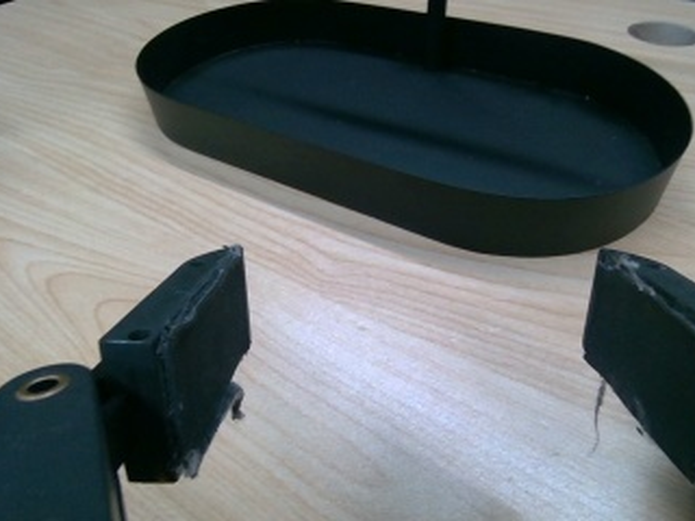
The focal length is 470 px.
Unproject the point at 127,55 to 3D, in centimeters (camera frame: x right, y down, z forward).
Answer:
(-16.1, -15.0, 35.5)

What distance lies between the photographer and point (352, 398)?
5.81 inches

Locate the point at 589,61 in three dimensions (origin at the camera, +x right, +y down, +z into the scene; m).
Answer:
(0.133, -0.110, 0.250)

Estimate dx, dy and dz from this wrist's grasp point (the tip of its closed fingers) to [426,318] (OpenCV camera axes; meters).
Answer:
(0.012, 0.014, 0.055)

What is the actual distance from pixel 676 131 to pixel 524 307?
0.385 feet

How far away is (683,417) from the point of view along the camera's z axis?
6.8cm

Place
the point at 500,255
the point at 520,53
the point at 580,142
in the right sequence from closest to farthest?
the point at 500,255, the point at 580,142, the point at 520,53

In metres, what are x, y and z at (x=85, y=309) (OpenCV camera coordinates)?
(-0.097, 0.018, 0.183)

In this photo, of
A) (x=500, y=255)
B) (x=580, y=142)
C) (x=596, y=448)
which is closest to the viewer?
(x=596, y=448)

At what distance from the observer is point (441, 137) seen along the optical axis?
247 mm

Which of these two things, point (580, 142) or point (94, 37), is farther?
point (94, 37)

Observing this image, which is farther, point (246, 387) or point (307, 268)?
point (307, 268)

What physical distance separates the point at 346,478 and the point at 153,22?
0.407 meters

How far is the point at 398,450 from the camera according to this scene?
0.134 m

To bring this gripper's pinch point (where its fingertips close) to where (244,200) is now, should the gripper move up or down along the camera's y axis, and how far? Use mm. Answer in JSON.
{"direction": "up", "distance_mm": 34}

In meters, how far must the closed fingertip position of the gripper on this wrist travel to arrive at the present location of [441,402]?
0.051

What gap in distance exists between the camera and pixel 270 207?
0.218 m

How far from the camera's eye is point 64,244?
0.210m

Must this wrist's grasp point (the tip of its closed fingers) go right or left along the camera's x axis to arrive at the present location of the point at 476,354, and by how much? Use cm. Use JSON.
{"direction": "right", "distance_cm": 2.7}

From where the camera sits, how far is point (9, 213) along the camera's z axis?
22.9cm

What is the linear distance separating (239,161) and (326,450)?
15.2 centimetres

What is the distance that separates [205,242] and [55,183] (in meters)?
0.098

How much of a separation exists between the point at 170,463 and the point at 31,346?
134mm

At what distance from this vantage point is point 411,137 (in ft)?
0.815

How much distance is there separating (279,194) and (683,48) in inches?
11.84

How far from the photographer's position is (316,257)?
0.633ft

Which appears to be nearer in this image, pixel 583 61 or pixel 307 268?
pixel 307 268
